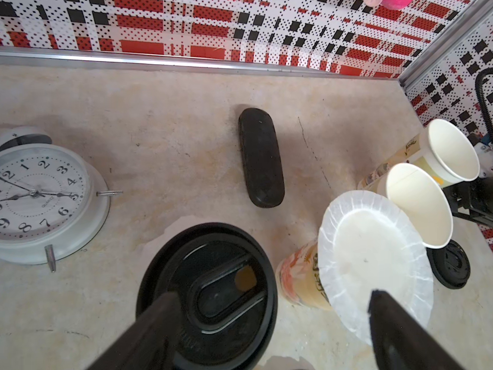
If the aim is to nudge the white alarm clock so it ends up further from the cup, should the gripper contact the white alarm clock on its right or left side from the camera's perspective? Right.
Horizontally in the camera view, the space between the white alarm clock and the black lid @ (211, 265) lies on which side of the black lid, right or left? Left.
Wiping the photo from its left edge toward its right edge, which gets reached sooner, the black lid or the cup? The black lid.
Suppose a cable pulls the cup and the black lid toward the lens at the same speed. Does the cup arrive first? No.
Someone ordered these by distance from the lens, farthest first: the black lid, then the white alarm clock. Is that wrong or correct? Wrong.
If y increases upward from the bottom of the image, is the y of the cup minus the y of the black lid positive or negative? Positive.
